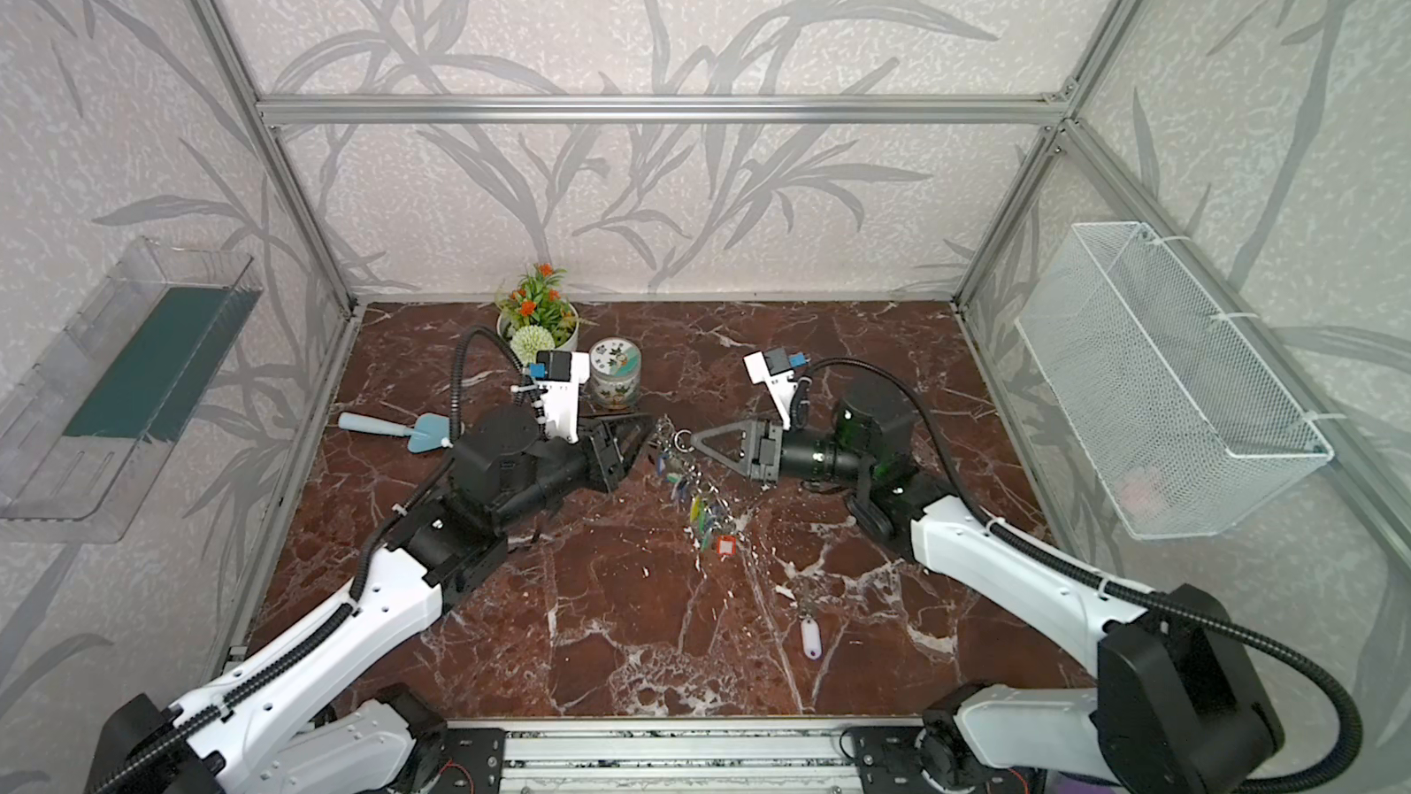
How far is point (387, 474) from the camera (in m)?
1.002
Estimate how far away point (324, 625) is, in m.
0.472
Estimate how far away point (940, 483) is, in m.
0.632
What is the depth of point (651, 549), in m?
0.925
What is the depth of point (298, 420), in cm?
112.4
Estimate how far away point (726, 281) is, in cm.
126.6
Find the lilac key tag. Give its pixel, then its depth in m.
(811, 636), 0.849 m
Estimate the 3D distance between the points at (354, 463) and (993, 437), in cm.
102.4
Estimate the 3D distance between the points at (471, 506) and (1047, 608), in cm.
46.9
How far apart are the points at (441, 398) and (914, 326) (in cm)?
86.4
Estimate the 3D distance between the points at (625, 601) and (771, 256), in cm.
68.3
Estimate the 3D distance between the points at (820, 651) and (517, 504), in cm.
48.5
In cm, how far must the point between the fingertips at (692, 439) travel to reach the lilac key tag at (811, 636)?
33.4
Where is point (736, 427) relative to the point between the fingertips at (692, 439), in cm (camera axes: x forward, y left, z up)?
-2.5, -4.6, 1.7
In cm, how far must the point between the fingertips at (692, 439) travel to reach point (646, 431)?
7.1
